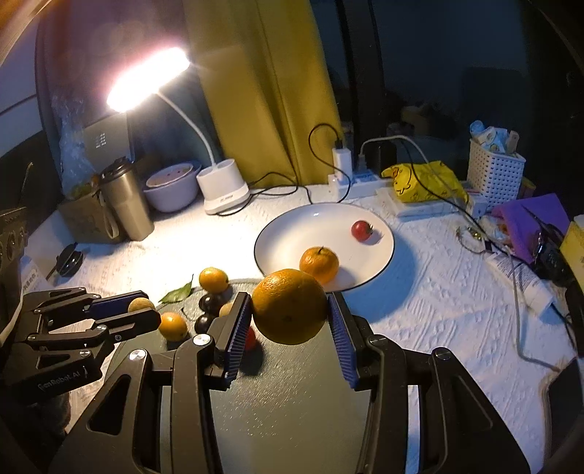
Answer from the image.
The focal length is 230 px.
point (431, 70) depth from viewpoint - 13 in
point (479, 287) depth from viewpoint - 8 in
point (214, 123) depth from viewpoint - 16 in
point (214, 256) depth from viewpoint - 13 in
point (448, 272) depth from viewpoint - 9 in
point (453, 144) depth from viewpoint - 18 in
